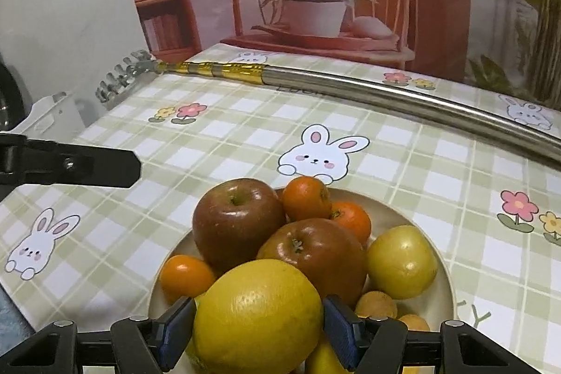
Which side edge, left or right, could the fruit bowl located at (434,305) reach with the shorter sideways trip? right
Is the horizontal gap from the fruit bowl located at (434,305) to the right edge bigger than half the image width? no
